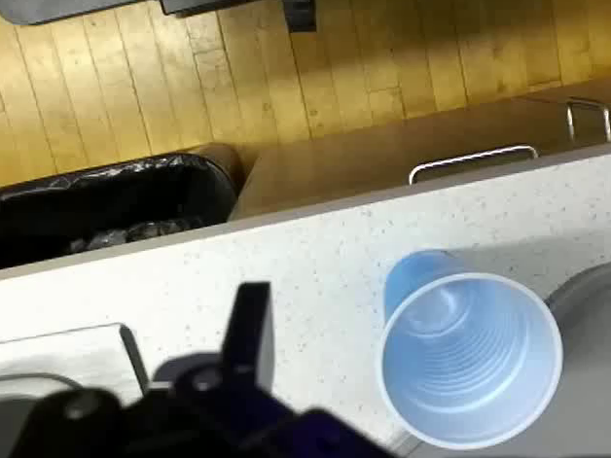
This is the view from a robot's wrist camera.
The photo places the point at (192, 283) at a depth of 46 cm.
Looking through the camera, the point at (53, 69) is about 129 cm away.
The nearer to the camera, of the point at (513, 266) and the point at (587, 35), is the point at (513, 266).
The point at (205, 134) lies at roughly 132 cm from the camera.
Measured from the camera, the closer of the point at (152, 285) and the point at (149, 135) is the point at (152, 285).
